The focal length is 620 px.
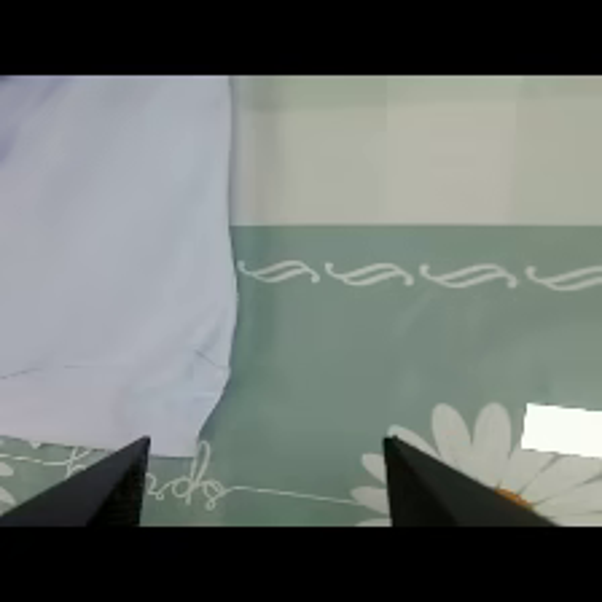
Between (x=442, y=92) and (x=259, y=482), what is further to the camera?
(x=259, y=482)

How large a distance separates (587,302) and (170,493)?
23.1cm

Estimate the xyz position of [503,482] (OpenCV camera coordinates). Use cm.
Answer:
(10.9, 6.7, 27.8)

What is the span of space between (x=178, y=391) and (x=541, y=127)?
0.195m

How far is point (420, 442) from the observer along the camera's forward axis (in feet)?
0.922

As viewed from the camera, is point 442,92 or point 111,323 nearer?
point 442,92

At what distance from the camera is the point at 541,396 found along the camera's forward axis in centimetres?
25.3

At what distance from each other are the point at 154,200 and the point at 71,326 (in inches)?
3.47

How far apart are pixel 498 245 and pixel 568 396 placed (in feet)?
0.235

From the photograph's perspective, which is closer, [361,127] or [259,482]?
[361,127]

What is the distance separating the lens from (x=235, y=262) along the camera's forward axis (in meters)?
0.265

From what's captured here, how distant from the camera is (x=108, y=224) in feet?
0.895

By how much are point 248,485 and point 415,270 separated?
150 mm

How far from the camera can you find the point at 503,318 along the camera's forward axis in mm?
242

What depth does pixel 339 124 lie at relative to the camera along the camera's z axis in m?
0.223

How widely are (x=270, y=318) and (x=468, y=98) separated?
4.64 inches

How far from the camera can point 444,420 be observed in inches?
10.73

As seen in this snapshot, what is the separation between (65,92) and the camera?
246mm

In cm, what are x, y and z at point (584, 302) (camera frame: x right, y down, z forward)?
(12.0, -1.2, 23.0)

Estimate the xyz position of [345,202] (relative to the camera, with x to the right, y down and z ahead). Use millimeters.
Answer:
(32, -51, 237)

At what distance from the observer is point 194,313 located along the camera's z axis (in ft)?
0.931
